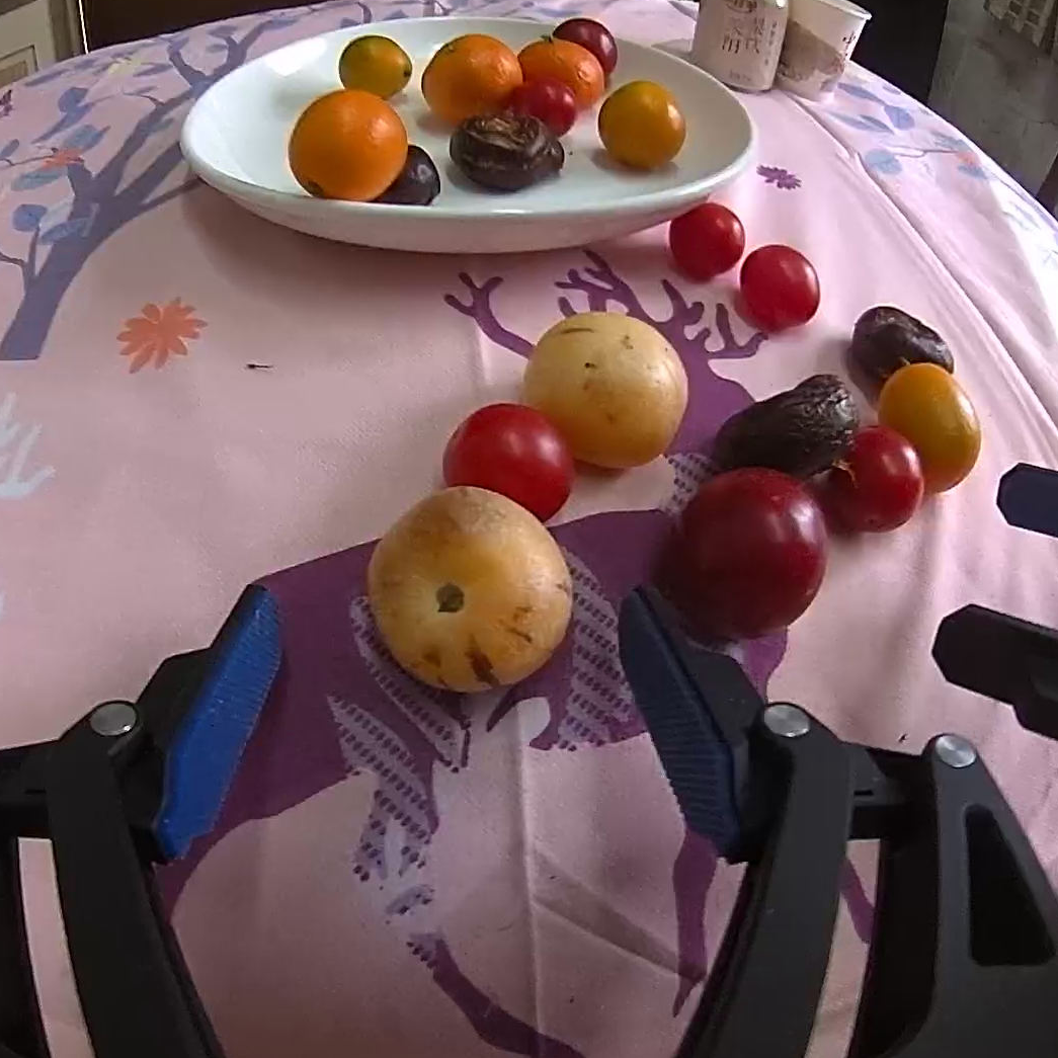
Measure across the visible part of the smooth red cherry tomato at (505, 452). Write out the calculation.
Real size ~ 3.0 cm
Edge pixels: (453, 433), (575, 479)
Apparent size = sqrt((575 - 453)**2 + (479 - 433)**2) = 130 px
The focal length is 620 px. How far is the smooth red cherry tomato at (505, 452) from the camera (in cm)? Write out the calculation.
Depth = focal length * real size / apparent size = 620 * 3.0 / 130 = 14.3 cm
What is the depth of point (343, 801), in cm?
11.3
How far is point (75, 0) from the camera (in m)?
0.698
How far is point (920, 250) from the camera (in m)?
0.241
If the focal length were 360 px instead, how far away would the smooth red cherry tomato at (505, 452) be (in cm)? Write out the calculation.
Depth = focal length * real size / apparent size = 360 * 3.0 / 130 = 8.3 cm
